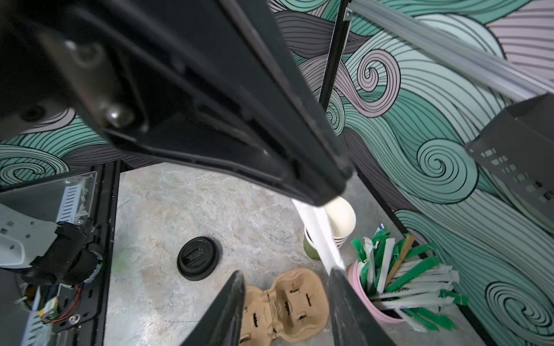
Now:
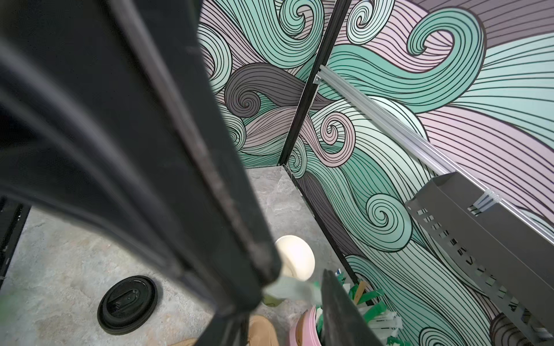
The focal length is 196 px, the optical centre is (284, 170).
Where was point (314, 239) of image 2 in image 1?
[358, 196]
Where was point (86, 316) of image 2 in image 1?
[170, 267]
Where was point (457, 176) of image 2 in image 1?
[549, 100]
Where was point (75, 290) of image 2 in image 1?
[159, 249]
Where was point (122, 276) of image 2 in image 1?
[189, 237]
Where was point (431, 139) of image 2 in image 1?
[509, 55]
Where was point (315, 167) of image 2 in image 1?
[354, 121]
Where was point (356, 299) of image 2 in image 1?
[403, 253]
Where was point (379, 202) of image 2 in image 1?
[433, 149]
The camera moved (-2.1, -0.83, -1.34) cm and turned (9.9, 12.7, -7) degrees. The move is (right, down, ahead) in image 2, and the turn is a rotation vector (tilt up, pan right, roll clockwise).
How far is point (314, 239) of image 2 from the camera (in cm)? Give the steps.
Match in image 1: (358, 196)
Lens distortion: small
Corrected for the turn = (358, 196) rotated by (-9.9, -12.7, 7) degrees = (308, 235)
Shift in x = 308 - 314 = -6 px, too small to triangulate
Depth ~ 63.4 cm
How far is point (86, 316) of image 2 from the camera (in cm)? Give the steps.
Match in image 1: (170, 267)
Lens distortion: small, but non-square pixels can throw off triangulation
Depth ~ 35.3 cm
